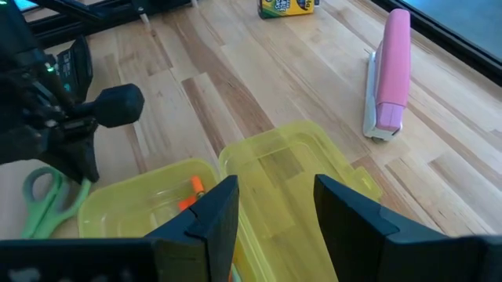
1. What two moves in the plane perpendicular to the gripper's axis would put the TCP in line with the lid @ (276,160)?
15 millimeters right and 80 millimeters down
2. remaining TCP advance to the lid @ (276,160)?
200 millimeters
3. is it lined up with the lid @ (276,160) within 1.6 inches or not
No
